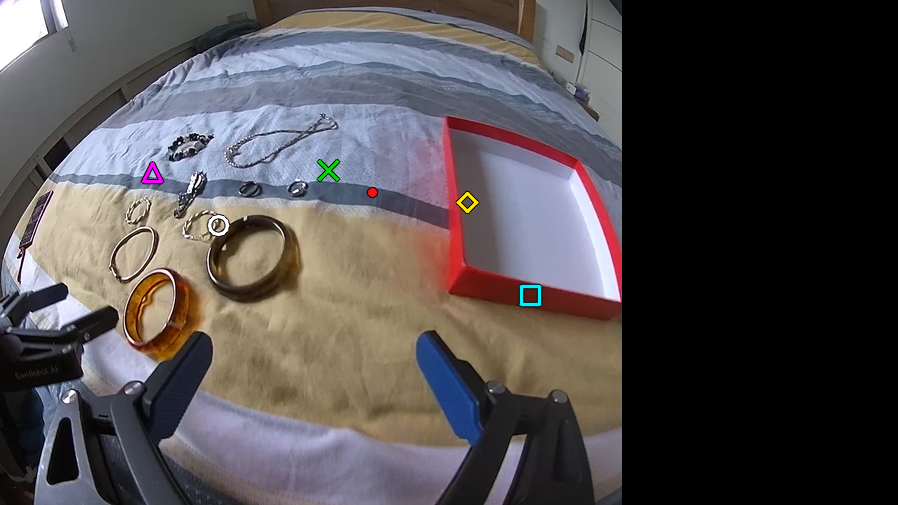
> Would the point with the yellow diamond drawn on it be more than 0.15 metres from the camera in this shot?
Yes.
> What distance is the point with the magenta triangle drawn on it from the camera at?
0.312 metres.
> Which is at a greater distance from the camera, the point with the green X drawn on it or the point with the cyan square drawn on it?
The point with the green X drawn on it.
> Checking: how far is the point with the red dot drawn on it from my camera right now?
0.220 metres.
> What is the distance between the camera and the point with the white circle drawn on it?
0.235 metres.
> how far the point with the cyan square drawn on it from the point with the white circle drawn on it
0.266 metres.
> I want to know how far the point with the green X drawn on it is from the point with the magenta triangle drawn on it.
0.256 metres.
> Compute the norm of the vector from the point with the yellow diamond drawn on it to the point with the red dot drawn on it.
0.094 metres.
